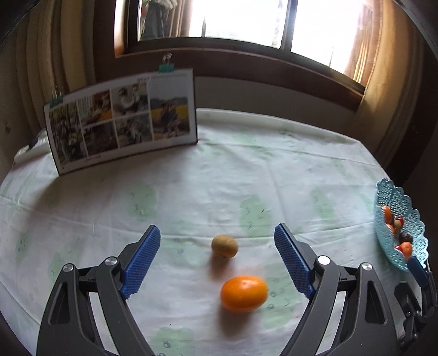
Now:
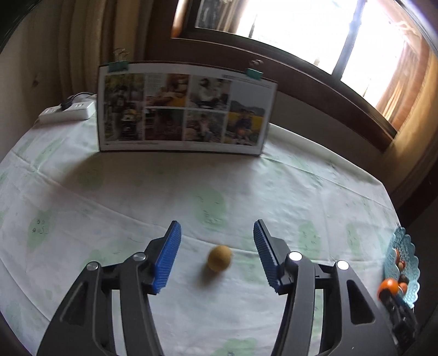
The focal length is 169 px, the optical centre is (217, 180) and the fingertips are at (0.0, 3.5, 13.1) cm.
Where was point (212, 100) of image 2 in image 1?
[133, 104]
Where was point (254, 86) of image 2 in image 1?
[169, 79]
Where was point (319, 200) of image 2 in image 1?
[268, 172]
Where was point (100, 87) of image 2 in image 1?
[47, 122]
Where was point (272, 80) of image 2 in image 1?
[187, 68]
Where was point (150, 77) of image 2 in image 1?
[80, 102]
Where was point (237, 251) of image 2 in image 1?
[164, 237]
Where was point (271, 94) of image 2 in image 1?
[190, 81]
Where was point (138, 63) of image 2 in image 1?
[71, 93]
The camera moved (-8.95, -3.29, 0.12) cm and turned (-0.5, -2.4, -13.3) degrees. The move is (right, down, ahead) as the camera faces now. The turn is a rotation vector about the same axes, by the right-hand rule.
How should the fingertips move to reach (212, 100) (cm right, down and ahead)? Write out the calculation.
Same point in image 1: (133, 104)
Lens distortion: too large to triangulate
Depth ≈ 24.0 cm
Right of the camera ≈ -0.7 cm
Down from the camera ≈ -12.5 cm
From the fingertips = (right, down, depth) − fingertips = (-0.7, -12.5, 24.0) − (0.0, 3.5, 13.1) = (-0.7, -16.0, 10.9) cm
Between the fingers? no
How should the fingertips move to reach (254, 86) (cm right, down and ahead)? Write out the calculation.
Same point in image 1: (169, 79)
Lens distortion: too large to triangulate
Depth ≈ 24.0 cm
Right of the camera ≈ 6.1 cm
Down from the camera ≈ -15.4 cm
From the fingertips = (right, down, depth) − fingertips = (6.1, -15.4, 24.0) − (0.0, 3.5, 13.1) = (6.1, -18.9, 10.9) cm
Between the fingers? no
